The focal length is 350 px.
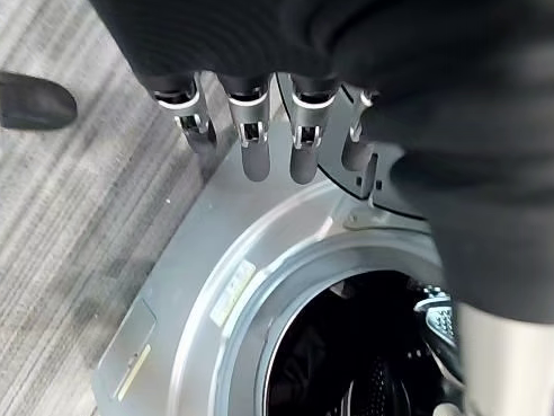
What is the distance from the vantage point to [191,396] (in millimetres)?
387

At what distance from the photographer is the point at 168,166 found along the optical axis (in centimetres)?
54.0

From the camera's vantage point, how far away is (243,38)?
0.236 ft

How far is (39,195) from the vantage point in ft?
1.54

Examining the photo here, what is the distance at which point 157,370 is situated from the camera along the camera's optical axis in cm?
43.2

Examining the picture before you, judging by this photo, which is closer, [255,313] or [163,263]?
[255,313]

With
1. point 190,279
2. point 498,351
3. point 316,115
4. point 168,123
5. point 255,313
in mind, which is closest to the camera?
point 498,351

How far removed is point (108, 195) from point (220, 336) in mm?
262

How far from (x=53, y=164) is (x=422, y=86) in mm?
526

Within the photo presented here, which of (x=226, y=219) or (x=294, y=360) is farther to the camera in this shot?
(x=226, y=219)

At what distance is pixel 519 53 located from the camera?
40 mm

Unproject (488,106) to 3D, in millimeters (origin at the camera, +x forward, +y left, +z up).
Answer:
(44, -26, 13)

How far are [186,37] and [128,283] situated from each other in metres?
0.54

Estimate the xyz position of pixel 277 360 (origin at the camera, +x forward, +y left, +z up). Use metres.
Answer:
(0.411, 0.000, -0.184)

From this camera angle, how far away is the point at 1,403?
0.49 meters

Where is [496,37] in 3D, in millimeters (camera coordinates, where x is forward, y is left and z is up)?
(41, -26, 20)

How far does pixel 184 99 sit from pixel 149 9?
6.3 centimetres

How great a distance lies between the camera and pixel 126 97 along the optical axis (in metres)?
0.49

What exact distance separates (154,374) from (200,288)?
4.76 inches

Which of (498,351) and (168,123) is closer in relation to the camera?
(498,351)

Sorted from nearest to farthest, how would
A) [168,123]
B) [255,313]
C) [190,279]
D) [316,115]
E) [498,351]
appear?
[498,351], [316,115], [255,313], [190,279], [168,123]

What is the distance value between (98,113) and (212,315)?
31.0cm

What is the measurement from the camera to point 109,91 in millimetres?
484
